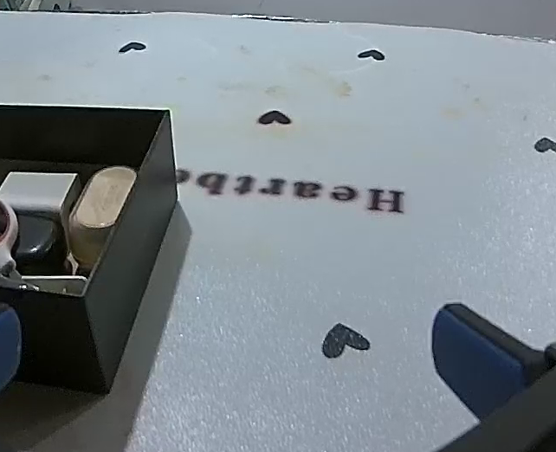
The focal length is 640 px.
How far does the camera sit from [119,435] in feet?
0.954

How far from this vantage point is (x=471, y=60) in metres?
0.648

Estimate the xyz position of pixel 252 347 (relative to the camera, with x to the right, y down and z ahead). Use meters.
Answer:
(-0.013, 0.065, 0.340)

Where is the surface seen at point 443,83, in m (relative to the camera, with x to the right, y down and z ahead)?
(0.161, -0.134, 0.597)

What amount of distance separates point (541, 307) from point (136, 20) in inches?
23.11

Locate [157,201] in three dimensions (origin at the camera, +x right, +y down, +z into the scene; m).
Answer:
(-0.074, -0.015, 0.389)

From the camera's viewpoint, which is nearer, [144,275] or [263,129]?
[144,275]

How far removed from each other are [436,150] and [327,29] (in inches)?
10.98

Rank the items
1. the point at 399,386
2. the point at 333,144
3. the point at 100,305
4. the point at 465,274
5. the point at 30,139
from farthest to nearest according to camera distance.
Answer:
the point at 333,144 > the point at 30,139 > the point at 465,274 > the point at 399,386 > the point at 100,305

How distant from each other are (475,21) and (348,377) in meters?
1.179

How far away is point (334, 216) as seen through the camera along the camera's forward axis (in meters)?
0.430

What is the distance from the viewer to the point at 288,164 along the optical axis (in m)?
0.485

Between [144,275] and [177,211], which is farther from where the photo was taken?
[177,211]

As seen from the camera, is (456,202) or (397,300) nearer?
(397,300)

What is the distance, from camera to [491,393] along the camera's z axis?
0.338 feet

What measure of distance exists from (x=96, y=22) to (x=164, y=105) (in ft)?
0.859

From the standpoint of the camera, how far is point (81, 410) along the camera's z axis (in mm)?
301

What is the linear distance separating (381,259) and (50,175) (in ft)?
0.735

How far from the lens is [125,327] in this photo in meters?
0.334

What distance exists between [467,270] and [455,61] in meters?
0.332

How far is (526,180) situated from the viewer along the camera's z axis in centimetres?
46.4

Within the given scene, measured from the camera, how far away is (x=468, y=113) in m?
0.550

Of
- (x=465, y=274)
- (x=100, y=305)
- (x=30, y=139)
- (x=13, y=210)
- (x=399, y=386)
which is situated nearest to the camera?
(x=100, y=305)
